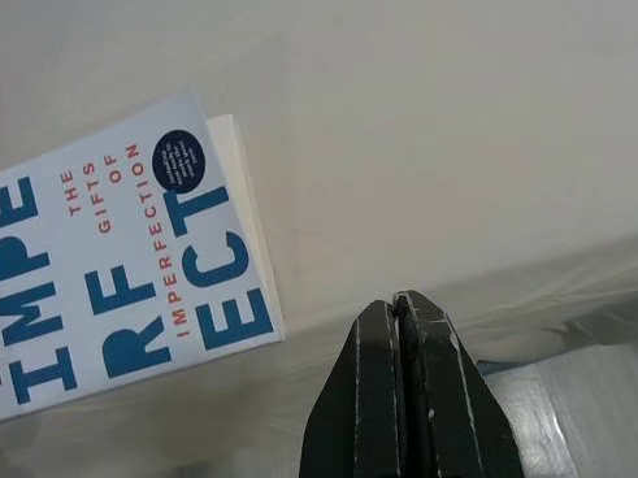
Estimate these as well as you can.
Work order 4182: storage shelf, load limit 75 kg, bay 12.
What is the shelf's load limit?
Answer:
75 kg
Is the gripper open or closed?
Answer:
The gripper is closed.
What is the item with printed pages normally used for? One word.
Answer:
Reading
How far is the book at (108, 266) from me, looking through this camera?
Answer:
Approx. 321 mm
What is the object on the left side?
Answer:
A book with blue lettering
